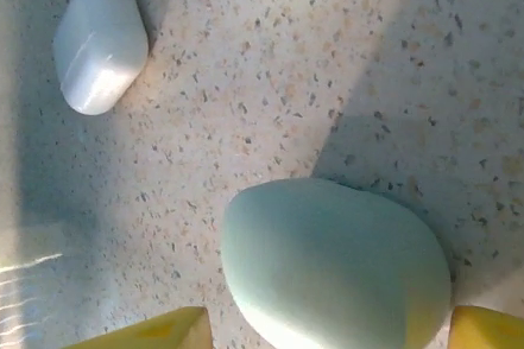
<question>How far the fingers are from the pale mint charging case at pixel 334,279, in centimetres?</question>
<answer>about 1.0cm</answer>
